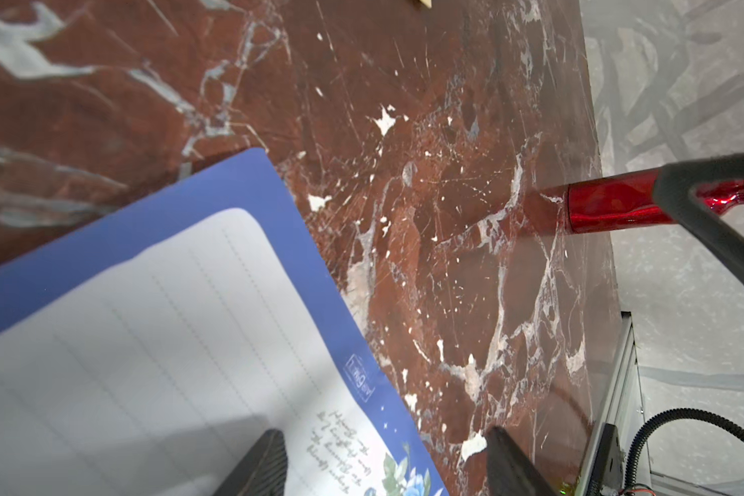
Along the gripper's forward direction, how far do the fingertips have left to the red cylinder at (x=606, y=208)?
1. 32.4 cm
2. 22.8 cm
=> 2
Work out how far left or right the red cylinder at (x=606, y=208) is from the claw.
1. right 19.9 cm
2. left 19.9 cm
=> 1
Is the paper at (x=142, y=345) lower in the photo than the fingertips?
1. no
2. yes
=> 1
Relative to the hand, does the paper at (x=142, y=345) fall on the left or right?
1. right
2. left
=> 2
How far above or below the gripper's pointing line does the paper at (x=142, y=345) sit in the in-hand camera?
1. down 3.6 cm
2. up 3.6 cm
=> 2
